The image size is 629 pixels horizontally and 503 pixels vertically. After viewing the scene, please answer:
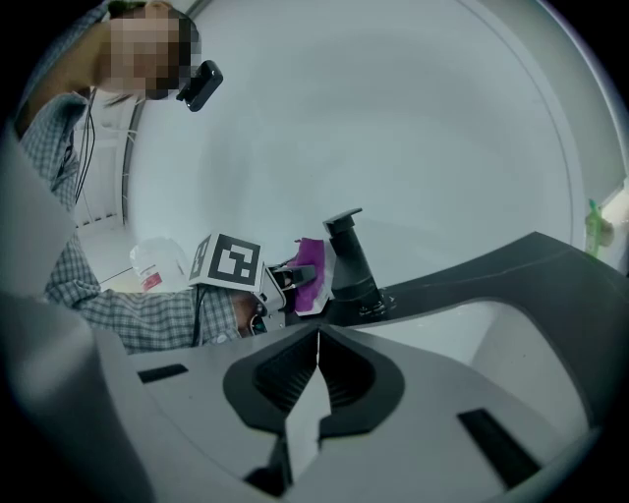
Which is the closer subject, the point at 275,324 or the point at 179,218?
the point at 275,324

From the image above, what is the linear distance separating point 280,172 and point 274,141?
0.074 metres

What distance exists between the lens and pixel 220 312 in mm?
155

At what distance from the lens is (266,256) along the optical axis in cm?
40.2

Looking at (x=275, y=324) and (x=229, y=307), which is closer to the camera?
(x=229, y=307)

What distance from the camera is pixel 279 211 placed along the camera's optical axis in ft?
1.116

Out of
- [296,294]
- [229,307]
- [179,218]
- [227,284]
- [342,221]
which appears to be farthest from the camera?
[179,218]

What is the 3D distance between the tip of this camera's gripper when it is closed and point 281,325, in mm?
110

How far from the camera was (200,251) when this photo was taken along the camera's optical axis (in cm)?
15.5

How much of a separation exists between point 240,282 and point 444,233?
0.340 metres

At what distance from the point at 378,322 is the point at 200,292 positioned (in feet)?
0.873

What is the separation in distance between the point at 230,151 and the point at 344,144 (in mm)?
314

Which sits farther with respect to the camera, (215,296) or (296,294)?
(296,294)

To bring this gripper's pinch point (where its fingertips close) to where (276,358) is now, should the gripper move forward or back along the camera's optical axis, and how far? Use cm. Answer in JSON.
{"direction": "back", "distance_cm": 4.8}

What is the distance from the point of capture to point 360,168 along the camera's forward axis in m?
0.249

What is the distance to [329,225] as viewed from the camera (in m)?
0.228

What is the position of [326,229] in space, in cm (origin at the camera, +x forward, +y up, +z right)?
(24.5, 3.6, 1.8)

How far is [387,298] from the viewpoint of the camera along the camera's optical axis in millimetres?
271

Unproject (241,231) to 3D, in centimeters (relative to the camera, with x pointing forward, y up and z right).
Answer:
(40.8, 5.8, -22.0)

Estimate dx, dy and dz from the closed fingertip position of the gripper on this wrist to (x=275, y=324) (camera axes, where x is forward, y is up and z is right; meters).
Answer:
(0.080, -0.047, -0.048)

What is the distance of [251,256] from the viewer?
0.543 ft

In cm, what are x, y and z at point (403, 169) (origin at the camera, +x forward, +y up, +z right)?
(22.1, 14.5, 15.4)

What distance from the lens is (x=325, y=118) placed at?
0.768 ft

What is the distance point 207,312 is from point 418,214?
14.14 inches

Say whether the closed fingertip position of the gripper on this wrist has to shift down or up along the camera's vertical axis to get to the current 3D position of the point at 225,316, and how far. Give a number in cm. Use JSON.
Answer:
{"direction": "down", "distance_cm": 2.7}

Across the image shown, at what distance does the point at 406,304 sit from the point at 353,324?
10.3cm

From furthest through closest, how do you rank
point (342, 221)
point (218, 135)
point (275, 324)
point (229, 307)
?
point (218, 135)
point (342, 221)
point (275, 324)
point (229, 307)
